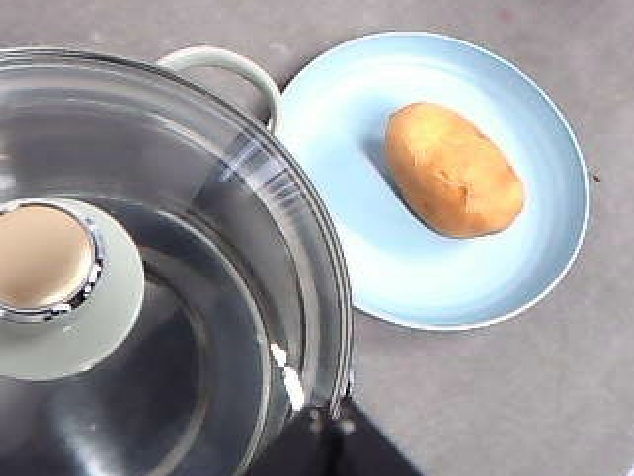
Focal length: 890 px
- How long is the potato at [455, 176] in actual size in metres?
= 0.091
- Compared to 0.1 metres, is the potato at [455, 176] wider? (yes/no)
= No
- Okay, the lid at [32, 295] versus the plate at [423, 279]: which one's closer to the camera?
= lid
